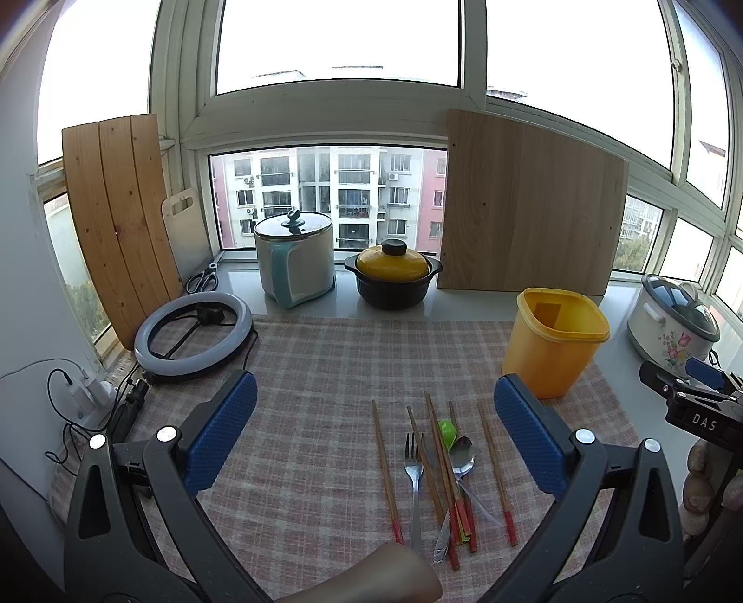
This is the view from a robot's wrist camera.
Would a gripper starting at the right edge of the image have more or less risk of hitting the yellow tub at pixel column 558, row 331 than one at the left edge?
More.
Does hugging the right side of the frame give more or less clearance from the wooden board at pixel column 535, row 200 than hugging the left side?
Less.
